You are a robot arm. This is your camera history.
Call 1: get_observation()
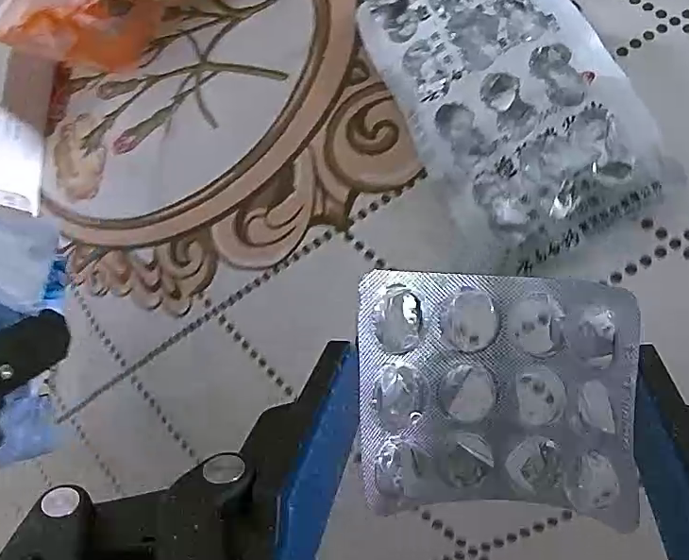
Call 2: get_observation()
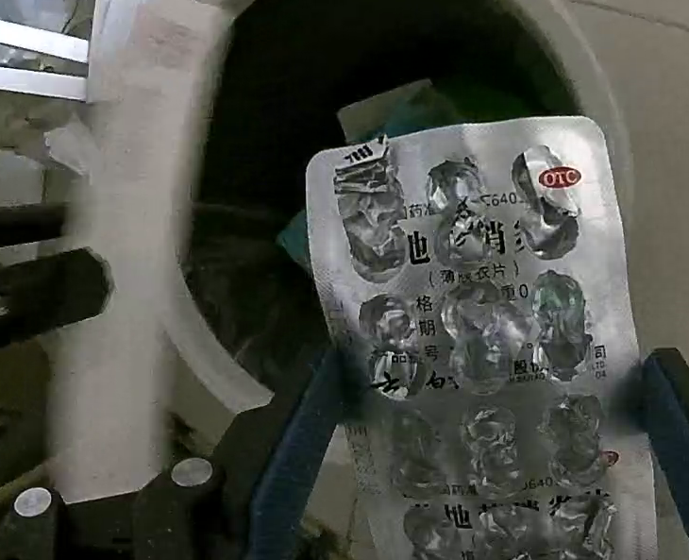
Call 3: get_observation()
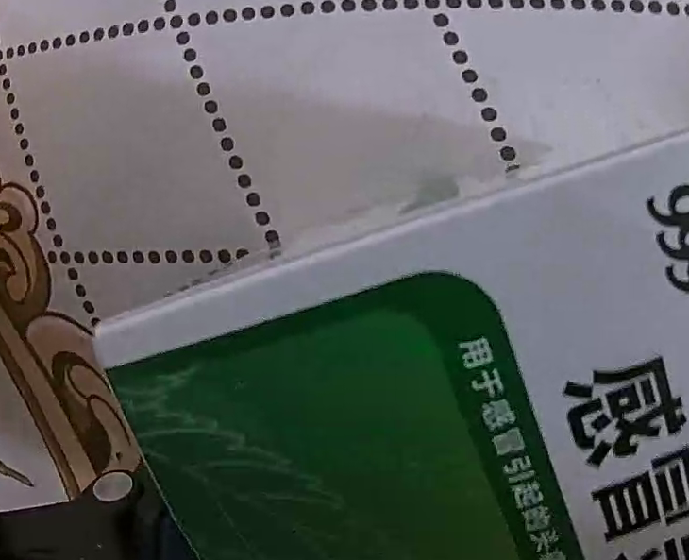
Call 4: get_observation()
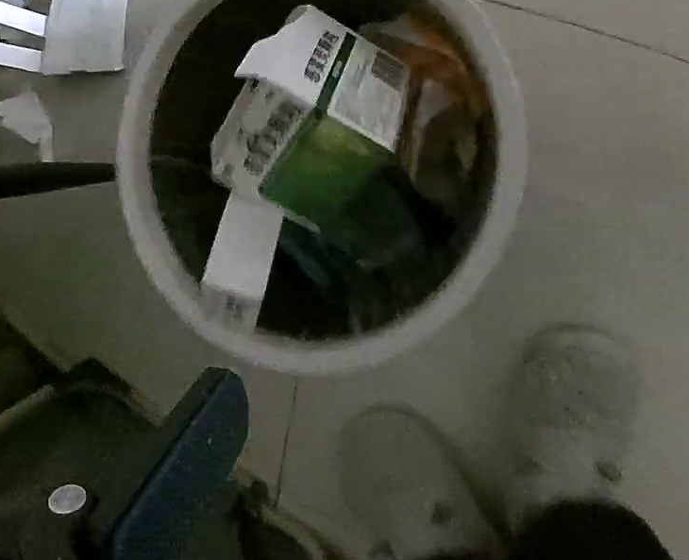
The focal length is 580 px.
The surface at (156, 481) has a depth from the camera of 8.9 cm.
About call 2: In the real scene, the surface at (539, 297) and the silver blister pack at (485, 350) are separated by 1.6 cm, point to point.
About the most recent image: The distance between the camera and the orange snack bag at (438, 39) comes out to 31.1 cm.
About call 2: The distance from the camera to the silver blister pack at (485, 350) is 11.7 cm.
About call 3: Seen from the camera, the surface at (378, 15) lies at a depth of 12.1 cm.
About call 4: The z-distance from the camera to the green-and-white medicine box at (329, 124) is 29.6 cm.
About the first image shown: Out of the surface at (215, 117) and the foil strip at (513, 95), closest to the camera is the foil strip at (513, 95).
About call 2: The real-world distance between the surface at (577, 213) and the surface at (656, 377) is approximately 3.8 cm.
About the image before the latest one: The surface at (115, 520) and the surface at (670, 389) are 7.6 cm apart.
